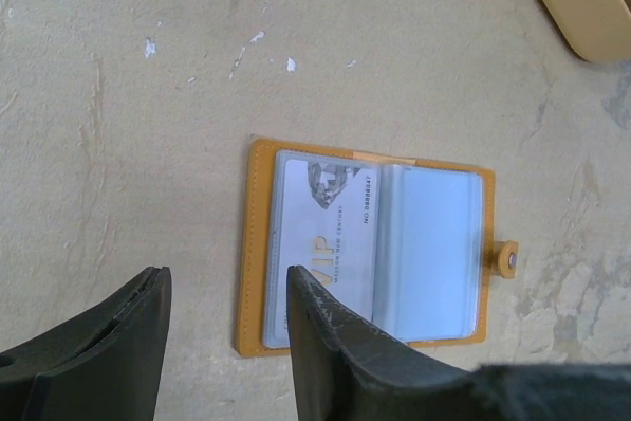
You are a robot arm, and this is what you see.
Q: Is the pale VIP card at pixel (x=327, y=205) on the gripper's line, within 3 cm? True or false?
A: false
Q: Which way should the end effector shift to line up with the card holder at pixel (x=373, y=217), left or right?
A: right
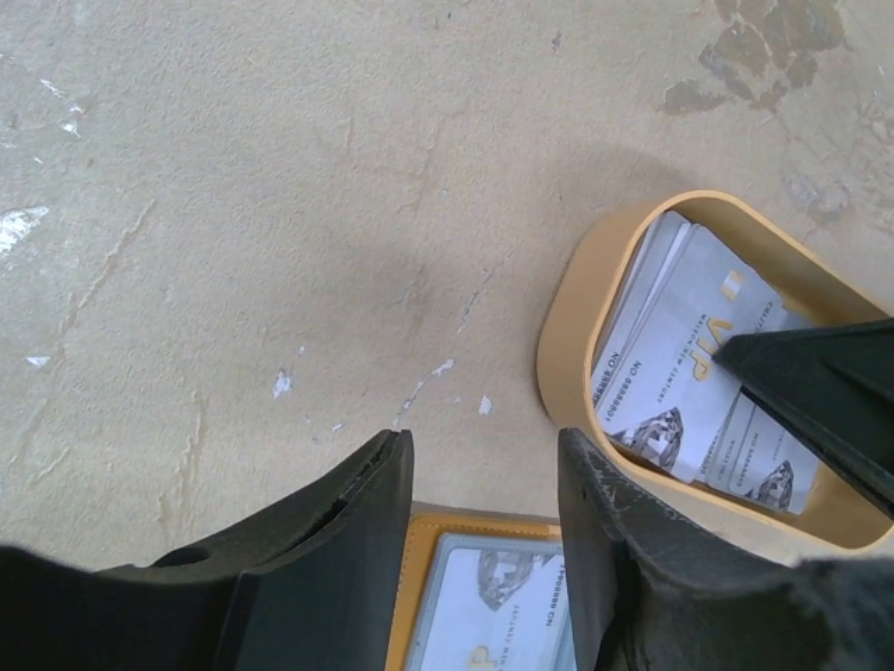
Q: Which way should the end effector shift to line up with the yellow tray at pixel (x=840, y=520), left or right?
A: right
